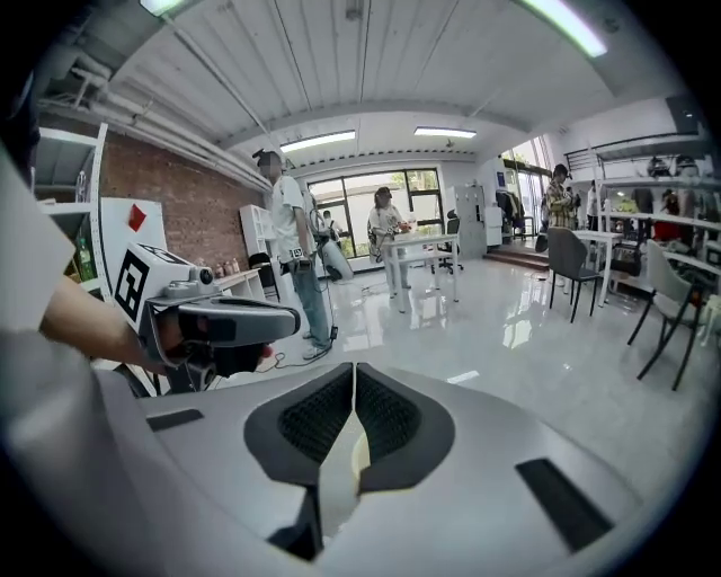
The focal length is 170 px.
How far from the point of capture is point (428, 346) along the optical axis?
1.248 m

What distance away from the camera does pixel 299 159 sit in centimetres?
326.7

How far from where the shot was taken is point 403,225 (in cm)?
197.8

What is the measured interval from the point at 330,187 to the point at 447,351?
4.481 metres

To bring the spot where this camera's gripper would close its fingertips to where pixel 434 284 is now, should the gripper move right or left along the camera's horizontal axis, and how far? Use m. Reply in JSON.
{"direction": "right", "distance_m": 1.269}

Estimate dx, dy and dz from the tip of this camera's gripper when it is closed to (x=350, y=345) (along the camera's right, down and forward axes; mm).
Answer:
(-45, 516, 1365)

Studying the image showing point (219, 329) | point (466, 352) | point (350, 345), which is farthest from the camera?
point (350, 345)

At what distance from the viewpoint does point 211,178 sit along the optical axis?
1978mm

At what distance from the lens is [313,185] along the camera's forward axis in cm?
409.9

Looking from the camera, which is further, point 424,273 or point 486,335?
point 424,273

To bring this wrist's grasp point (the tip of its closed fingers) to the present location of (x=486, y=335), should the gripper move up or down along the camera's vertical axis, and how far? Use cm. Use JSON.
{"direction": "down", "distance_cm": 39.0}

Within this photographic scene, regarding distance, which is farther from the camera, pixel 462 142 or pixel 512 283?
pixel 462 142

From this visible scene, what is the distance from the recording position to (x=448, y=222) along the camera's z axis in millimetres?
3108

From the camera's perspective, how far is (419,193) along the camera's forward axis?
165.54 inches

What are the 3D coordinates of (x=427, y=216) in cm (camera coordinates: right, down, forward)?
(197.3, -182.3, 435.8)

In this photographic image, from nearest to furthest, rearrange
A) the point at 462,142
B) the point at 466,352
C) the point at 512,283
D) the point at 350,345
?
the point at 466,352
the point at 350,345
the point at 512,283
the point at 462,142

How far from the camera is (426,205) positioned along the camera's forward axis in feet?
14.090

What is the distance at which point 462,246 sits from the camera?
151.07 inches

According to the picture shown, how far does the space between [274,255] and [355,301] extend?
2505 millimetres

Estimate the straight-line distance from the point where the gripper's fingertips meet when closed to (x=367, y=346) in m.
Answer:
1.404

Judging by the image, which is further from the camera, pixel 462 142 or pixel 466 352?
pixel 462 142

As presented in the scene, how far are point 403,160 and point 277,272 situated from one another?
400.7 centimetres

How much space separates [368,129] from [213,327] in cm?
379.1

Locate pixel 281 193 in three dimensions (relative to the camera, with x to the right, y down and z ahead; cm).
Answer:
(-52.5, -61.9, 104.5)

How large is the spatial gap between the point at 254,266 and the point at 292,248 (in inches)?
89.82

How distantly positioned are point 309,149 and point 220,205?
209.1 cm

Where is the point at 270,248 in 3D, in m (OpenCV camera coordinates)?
(-2.040, -0.805, 3.752)
